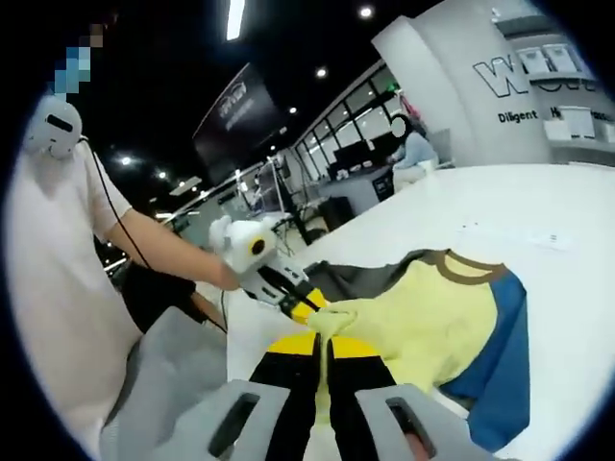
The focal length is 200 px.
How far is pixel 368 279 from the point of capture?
401 millimetres

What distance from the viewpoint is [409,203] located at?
2.301 ft

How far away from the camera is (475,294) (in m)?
0.222

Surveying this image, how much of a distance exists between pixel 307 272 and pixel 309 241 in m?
0.519

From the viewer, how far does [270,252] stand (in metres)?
0.283

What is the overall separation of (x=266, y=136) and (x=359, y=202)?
2.000 meters

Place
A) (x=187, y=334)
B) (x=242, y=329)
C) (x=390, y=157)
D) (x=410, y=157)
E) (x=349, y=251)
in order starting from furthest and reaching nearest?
(x=390, y=157) > (x=410, y=157) > (x=349, y=251) > (x=242, y=329) > (x=187, y=334)

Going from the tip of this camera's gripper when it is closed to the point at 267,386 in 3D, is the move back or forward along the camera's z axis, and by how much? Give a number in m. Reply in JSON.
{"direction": "back", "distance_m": 0.074}

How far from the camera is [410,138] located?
66.92 inches

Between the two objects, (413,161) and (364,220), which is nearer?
(364,220)

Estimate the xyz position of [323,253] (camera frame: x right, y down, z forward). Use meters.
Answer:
(0.015, 0.042, 0.646)

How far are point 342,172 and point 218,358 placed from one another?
2.705m

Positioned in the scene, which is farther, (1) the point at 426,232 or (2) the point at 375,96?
(2) the point at 375,96

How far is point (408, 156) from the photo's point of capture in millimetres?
1814

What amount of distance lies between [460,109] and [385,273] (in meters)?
2.401

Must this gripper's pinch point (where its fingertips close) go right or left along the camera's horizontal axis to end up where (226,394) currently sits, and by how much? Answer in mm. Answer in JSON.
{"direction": "left", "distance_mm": 41}

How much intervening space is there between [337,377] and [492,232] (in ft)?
1.436

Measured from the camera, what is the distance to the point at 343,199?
277.3 cm

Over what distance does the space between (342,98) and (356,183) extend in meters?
2.978

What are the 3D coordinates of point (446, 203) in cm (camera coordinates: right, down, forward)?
(40.3, -11.6, 54.5)

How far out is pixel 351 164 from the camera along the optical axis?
9.247 ft

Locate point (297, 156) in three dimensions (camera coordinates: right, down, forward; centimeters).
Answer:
(-68.2, -268.7, 611.5)

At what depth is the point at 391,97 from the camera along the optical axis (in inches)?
113.22

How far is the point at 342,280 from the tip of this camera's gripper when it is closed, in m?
0.316

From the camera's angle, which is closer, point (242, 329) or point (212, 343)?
point (212, 343)

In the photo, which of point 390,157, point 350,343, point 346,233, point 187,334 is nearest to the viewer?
point 350,343

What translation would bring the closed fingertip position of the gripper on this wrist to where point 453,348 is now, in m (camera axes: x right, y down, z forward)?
(0.146, 0.072, 0.048)
